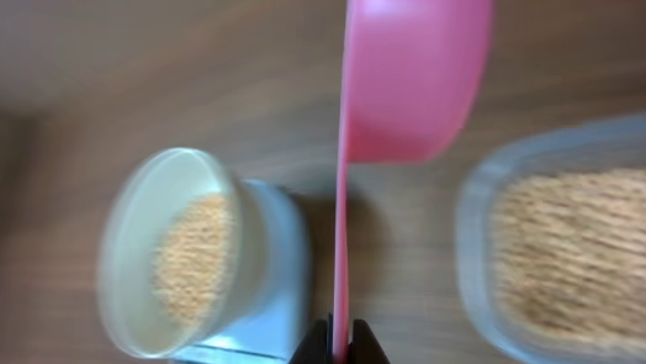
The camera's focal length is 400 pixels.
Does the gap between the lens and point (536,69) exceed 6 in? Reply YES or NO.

YES

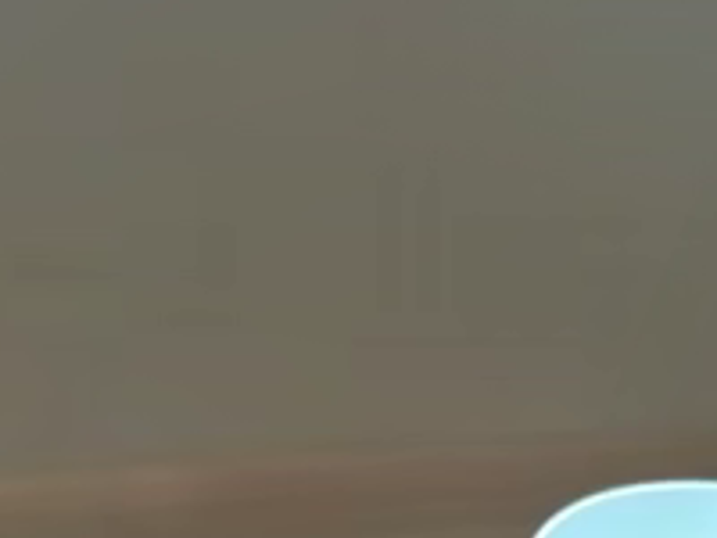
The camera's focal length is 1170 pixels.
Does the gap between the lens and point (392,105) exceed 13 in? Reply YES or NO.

YES

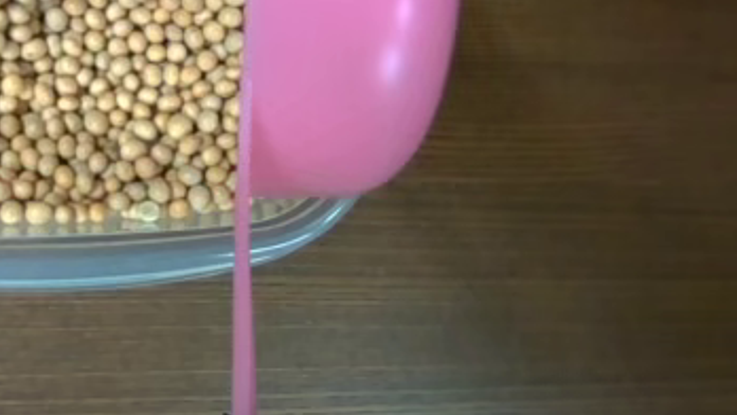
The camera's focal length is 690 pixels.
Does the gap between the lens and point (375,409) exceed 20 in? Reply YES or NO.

NO

